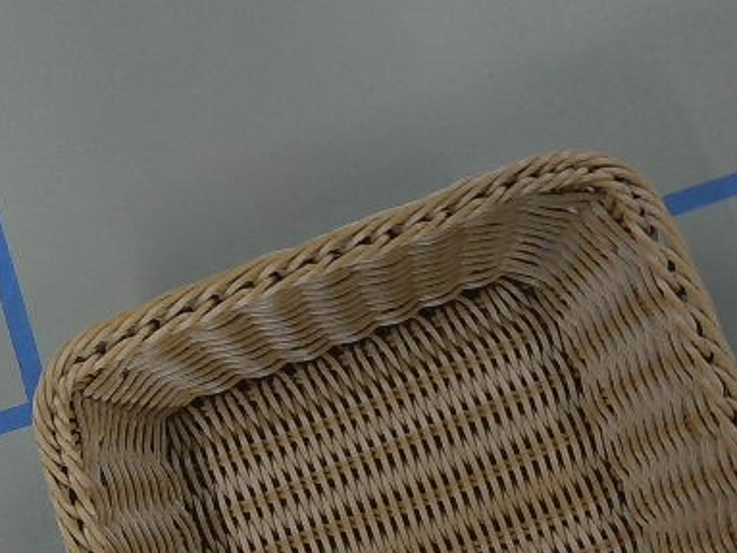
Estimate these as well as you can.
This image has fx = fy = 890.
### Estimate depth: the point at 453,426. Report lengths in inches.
14.6

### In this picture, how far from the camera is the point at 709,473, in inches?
13.1

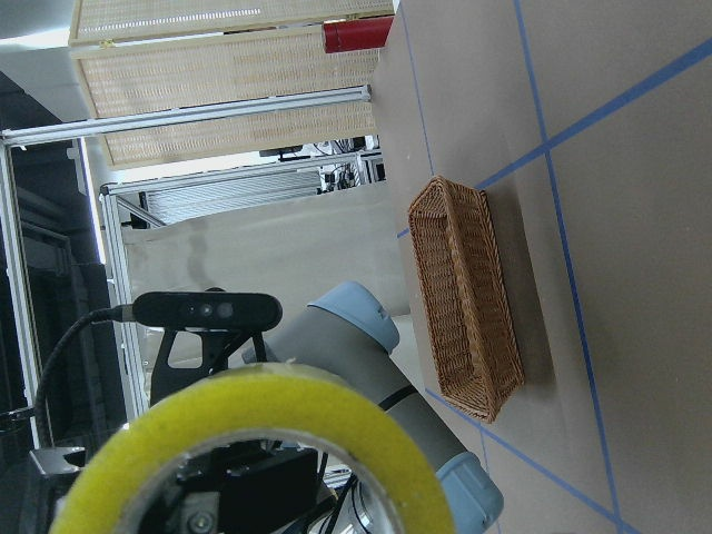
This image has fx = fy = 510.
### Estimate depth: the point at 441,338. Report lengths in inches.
34.4

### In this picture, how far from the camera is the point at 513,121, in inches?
23.7

